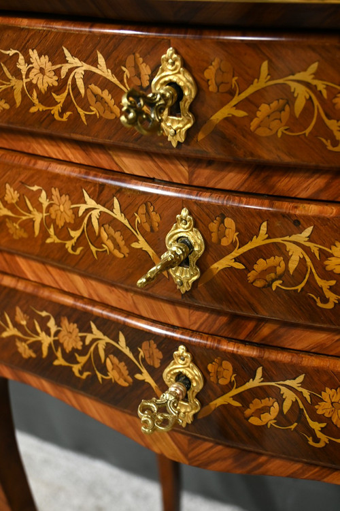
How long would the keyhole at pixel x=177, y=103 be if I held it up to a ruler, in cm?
2.5 cm
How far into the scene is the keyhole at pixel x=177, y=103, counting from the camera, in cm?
66.1 cm
